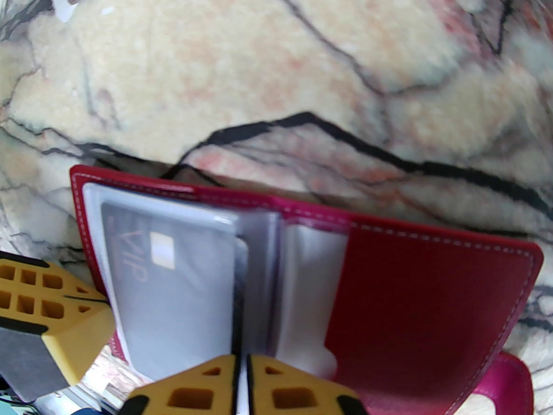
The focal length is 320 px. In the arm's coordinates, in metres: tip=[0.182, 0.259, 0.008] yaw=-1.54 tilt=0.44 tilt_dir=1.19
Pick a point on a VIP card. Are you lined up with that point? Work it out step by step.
VIP card: at (161, 289)
Where the gripper would land: (252, 341)
Offset right in the image ~ -0.031 m
Offset up in the image ~ 0.013 m
Image right, in the arm's axes = (cos(yaw), sin(yaw)) = (cos(-1.54), sin(-1.54)) = (0.031, -1.000)
Image up, in the arm's axes = (-sin(yaw), cos(yaw)) = (1.000, 0.031)
Move = offset right * image right + offset up * image up = -0.031 * (0.031, -1.000) + 0.013 * (1.000, 0.031) = (0.012, 0.031) m
Goal = tip + move = (0.182, 0.259) + (0.012, 0.031) = (0.194, 0.290) m
Length of the move = sqrt(0.012**2 + 0.031**2) = 0.033 m
Lined up (within 0.02 m)? 0.033 >= 0.02, so no
